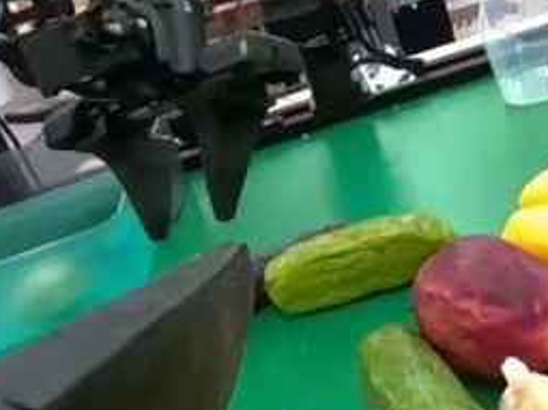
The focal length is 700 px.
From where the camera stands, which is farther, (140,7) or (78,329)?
(140,7)

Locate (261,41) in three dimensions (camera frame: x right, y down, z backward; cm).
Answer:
(-0.6, -9.1, -39.6)

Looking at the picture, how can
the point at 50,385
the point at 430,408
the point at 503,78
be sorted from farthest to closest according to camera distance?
1. the point at 503,78
2. the point at 430,408
3. the point at 50,385

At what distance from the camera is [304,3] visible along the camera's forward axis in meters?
0.695

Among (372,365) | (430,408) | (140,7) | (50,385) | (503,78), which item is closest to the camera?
(50,385)

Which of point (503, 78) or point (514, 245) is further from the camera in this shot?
point (503, 78)

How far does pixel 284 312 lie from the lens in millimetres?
456

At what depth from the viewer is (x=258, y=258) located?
498 millimetres

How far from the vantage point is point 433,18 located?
310.3 centimetres

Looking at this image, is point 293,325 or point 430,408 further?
point 293,325

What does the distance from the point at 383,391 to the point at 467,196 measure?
26.6cm

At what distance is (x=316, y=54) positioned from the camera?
2.463 ft

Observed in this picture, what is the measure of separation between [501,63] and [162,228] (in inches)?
14.53

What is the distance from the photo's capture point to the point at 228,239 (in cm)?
63.1

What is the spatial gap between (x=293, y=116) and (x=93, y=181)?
25.0 cm

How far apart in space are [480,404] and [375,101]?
1.746 ft

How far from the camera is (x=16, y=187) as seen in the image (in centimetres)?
83.5

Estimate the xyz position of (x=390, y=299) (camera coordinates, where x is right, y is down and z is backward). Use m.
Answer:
(0.072, 0.058, -0.432)

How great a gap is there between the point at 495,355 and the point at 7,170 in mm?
666

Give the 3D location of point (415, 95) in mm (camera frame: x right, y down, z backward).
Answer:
(166, -128, -806)

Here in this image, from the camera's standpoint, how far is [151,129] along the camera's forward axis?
48.7 centimetres

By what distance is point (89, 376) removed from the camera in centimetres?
7.1

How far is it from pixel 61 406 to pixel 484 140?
23.64 inches
